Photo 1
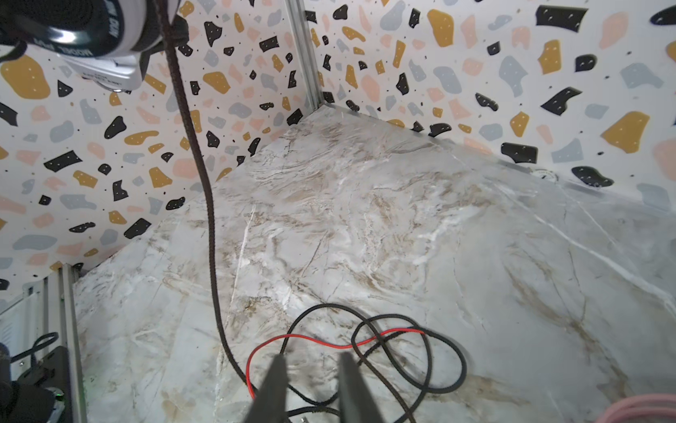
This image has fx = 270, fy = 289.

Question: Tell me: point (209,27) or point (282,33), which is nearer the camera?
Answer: point (209,27)

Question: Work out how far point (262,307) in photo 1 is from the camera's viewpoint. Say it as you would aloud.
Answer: forty centimetres

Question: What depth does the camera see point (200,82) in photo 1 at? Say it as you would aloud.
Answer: fifty-nine centimetres

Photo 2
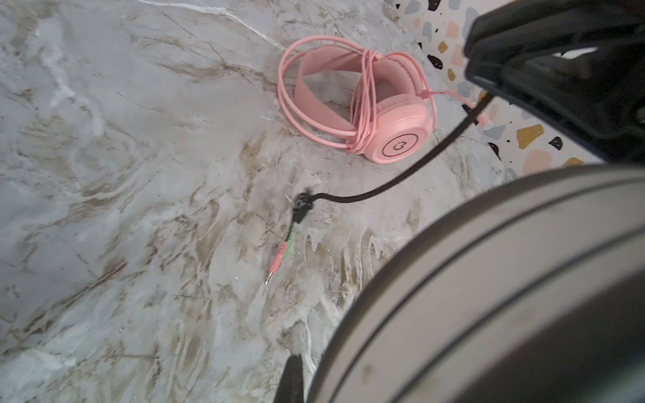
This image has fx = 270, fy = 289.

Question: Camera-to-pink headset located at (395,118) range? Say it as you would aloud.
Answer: thirty-six centimetres

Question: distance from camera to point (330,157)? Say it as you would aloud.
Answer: forty centimetres

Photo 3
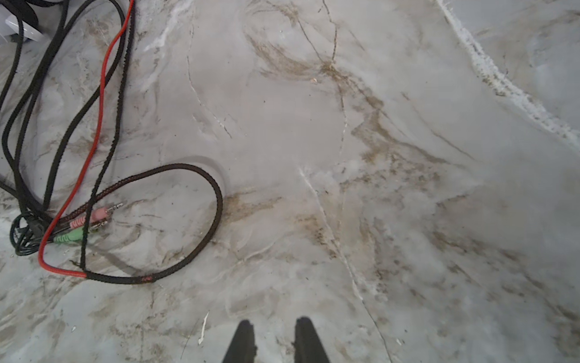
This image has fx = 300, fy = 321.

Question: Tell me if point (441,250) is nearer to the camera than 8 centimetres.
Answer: no

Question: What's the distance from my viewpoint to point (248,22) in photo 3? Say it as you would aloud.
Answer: twenty-seven centimetres

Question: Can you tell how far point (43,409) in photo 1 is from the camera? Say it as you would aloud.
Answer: thirty-two centimetres

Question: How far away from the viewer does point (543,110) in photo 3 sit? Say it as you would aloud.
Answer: eighteen centimetres

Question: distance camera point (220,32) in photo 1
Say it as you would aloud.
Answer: fifty-eight centimetres

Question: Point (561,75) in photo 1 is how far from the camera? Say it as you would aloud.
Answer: forty-one centimetres

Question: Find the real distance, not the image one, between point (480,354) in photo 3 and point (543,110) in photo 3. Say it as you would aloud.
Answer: thirteen centimetres

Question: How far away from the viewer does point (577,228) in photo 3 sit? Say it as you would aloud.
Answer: sixteen centimetres

